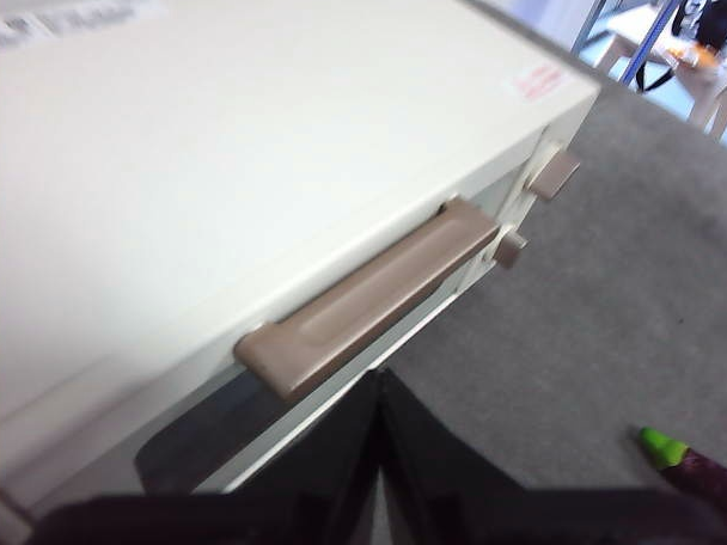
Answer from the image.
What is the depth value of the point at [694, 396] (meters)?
Close to 0.453 m.

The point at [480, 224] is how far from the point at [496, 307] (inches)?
Around 9.4 in.

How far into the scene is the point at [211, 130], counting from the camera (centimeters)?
Roughly 23.7 cm.

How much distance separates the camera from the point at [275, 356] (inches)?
I'd estimate 7.4 in.

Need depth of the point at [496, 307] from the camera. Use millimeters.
475 mm or so.

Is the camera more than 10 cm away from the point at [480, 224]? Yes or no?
yes

